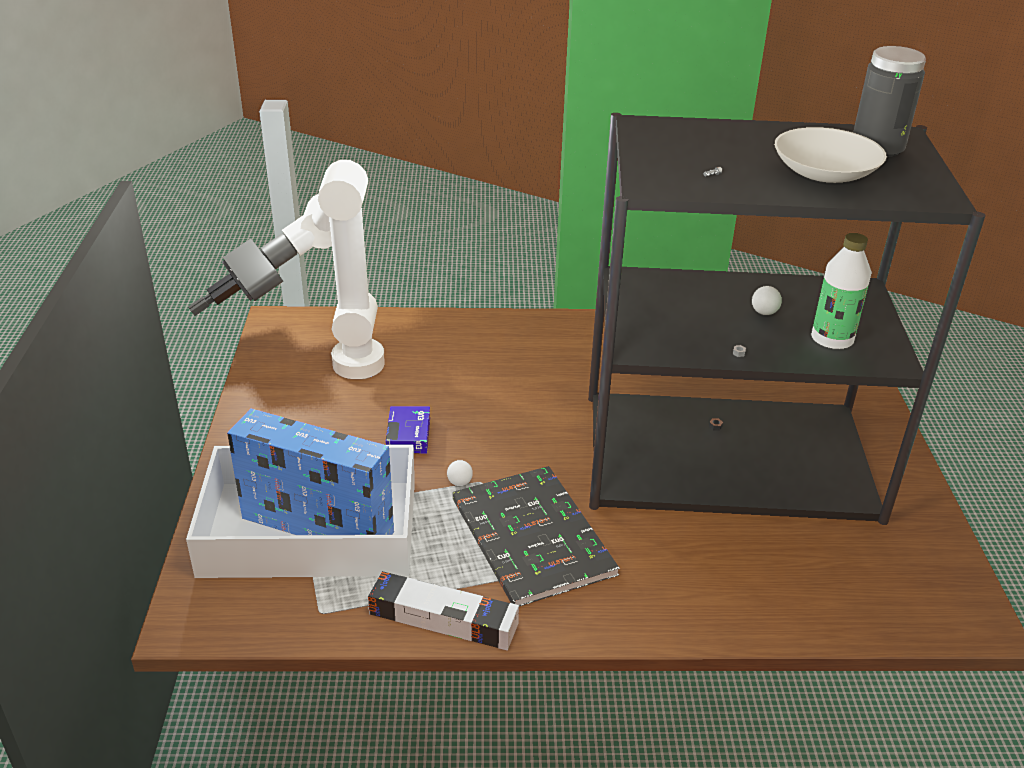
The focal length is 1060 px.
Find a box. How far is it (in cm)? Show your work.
Location: (444, 610)
Edges: (371, 591), (515, 628)
Apparent span = √((515 - 371)² + (628 - 591)²) = 149 px
True span ≈ 20.2 cm
Distance = focal length × true span / apparent span = 1060 × 20.2 / 149 = 143.7 cm
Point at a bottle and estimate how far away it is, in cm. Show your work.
Location: (843, 294)
Edges: (829, 347), (858, 233)
Apparent span = √((858 - 829)² + (347 - 233)²) = 118 px
True span ≈ 16.9 cm
Distance = focal length × true span / apparent span = 1060 × 16.9 / 118 = 151.8 cm
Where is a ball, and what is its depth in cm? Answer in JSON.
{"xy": [766, 300], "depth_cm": 155.7}
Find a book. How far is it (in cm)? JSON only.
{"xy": [534, 536], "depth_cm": 155.1}
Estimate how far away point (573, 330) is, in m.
2.027
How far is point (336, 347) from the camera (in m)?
1.902
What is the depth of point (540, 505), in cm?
160.5
